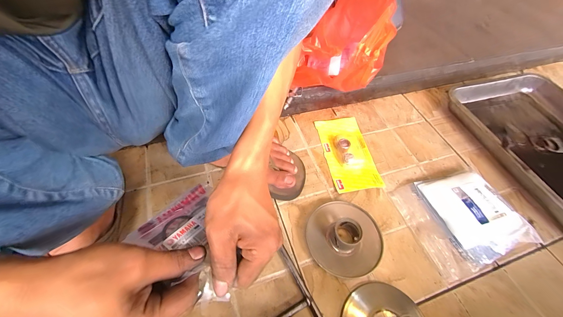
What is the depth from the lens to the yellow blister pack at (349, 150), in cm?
48.7
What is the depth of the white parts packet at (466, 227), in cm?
41.0
